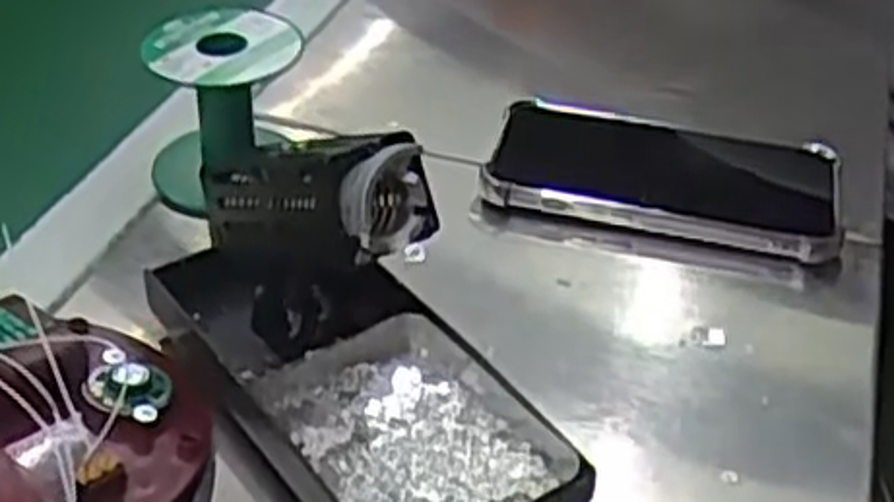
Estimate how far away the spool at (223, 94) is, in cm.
53.5
